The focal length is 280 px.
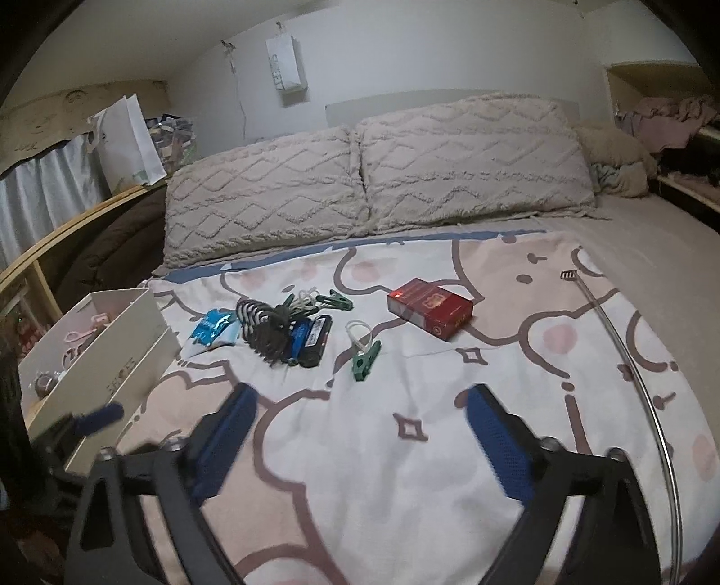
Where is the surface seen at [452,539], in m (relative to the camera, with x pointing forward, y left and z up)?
(0.124, -0.057, -0.145)

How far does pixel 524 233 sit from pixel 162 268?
96.0 cm

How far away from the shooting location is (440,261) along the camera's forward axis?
1.306 feet

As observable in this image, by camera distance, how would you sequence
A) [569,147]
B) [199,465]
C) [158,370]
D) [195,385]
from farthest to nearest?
[569,147], [158,370], [195,385], [199,465]

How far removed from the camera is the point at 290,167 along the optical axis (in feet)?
2.202

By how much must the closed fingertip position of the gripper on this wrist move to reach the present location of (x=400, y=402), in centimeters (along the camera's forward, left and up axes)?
(10.1, -3.2, -4.3)

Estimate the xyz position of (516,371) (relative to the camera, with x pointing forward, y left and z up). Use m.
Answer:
(0.227, -0.143, -0.057)

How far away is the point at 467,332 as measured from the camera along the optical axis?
0.289 m

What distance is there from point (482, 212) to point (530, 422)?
533mm

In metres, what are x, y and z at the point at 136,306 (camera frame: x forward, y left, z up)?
(0.295, 0.316, 0.004)

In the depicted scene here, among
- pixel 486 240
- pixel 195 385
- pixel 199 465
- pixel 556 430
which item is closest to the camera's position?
pixel 199 465

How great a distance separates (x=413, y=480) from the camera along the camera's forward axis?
16.8 centimetres

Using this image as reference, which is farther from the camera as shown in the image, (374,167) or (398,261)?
(374,167)

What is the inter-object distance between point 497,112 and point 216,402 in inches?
35.30

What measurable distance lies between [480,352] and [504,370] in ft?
0.112

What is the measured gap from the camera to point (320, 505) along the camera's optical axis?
163 mm

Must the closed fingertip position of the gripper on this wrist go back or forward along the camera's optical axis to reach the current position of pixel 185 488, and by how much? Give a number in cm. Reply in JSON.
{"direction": "back", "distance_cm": 7.9}

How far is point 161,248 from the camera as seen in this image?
2.408 ft

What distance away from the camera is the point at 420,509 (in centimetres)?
14.9

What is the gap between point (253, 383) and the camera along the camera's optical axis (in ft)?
0.930

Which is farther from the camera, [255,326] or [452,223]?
[452,223]

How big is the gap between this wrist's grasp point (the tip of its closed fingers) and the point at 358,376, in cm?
13.6

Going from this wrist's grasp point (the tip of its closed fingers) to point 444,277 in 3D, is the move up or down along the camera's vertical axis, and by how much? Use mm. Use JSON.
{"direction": "up", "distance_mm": 82}

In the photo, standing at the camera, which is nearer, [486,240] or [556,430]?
[556,430]

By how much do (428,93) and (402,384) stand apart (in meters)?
1.144

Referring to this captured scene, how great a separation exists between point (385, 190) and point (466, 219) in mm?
214

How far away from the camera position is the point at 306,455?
202 mm
